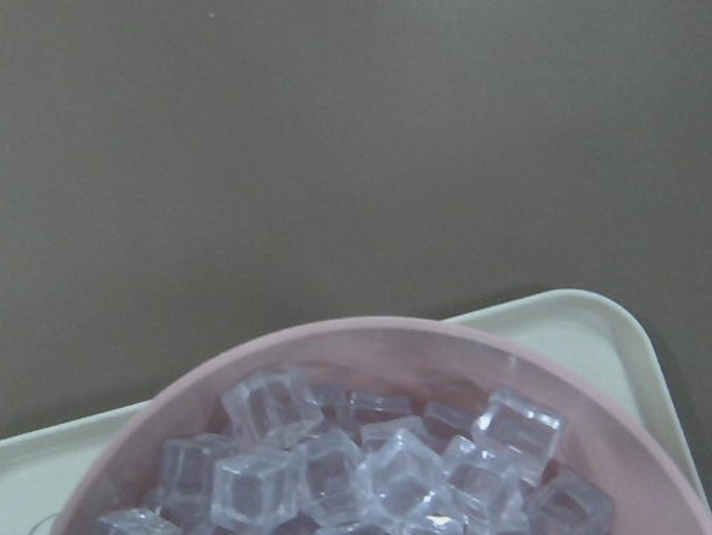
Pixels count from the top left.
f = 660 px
(1) Quick one: depth of the ice at (398,484)? Use cm.
Solution: 21.7 centimetres.
(2) distance from camera to pixel (437,204)? Use cm.
Solution: About 30.7 centimetres.
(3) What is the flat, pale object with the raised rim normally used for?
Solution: Carrying or holding items
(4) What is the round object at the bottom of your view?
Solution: It is a pink bowl filled with clear cubes.
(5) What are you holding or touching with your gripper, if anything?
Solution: Nothing that can be seen; no gripper is in view
(6) Measure the straight-line distance from pixel (441,271) to the ice at (398,484). Use cm.
Solution: Roughly 11.2 centimetres.
